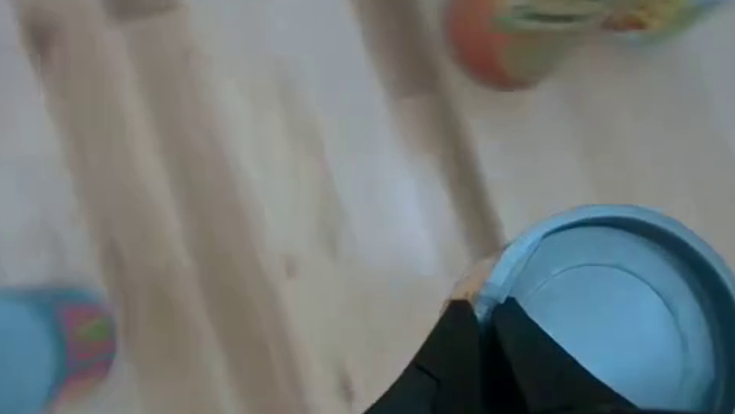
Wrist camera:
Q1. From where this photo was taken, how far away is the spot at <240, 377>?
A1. roughly 279 mm

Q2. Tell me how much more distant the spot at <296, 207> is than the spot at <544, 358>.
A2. roughly 218 mm

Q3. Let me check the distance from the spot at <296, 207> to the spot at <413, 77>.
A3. roughly 103 mm

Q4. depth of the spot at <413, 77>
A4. roughly 306 mm

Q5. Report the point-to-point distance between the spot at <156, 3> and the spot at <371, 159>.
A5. roughly 147 mm

